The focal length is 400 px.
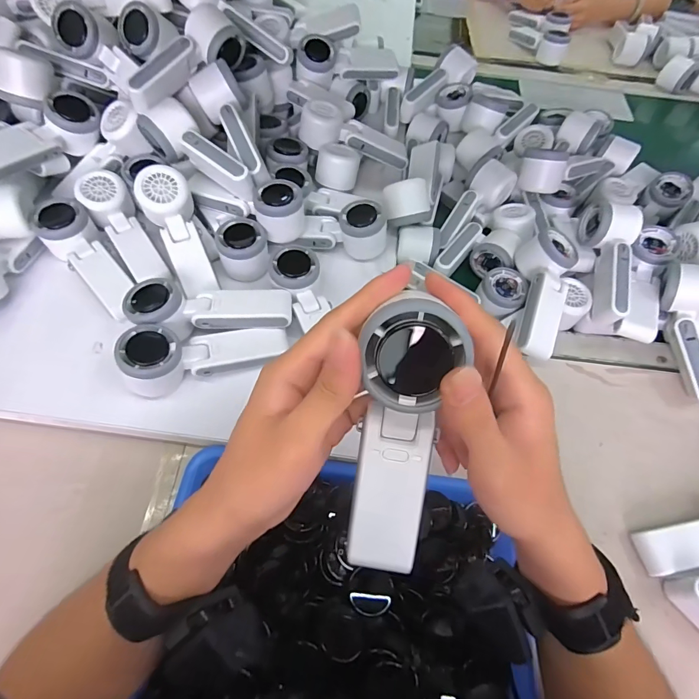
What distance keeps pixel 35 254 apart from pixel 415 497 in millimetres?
529

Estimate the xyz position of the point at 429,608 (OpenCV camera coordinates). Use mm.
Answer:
(68, 221, 339)

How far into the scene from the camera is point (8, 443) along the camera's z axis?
42.1 centimetres

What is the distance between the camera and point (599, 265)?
51.7 centimetres

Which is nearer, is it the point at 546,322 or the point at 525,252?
the point at 546,322

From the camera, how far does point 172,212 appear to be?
45.9 cm

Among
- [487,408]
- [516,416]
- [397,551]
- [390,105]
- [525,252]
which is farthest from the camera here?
[390,105]

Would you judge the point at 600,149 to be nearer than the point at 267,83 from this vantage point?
No

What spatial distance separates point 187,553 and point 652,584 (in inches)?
17.44

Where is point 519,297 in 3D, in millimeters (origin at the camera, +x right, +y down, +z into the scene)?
(215, -66, 502)

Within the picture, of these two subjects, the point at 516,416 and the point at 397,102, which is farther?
the point at 397,102

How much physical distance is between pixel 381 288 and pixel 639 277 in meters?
0.47

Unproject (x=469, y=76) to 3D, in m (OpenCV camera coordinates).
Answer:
(0.200, -0.457, 0.667)

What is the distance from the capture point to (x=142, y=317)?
0.40 m

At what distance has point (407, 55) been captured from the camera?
31.56 inches

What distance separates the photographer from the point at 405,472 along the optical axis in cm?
23.0

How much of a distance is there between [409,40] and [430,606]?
1003 mm

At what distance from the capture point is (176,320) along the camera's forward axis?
416 mm

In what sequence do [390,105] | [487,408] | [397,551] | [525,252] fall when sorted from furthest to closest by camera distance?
[390,105] > [525,252] > [397,551] > [487,408]

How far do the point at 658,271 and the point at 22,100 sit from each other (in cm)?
83.9

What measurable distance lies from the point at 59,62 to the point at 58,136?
98 mm

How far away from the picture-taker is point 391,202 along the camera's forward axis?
0.53 meters

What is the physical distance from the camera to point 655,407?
18.92 inches
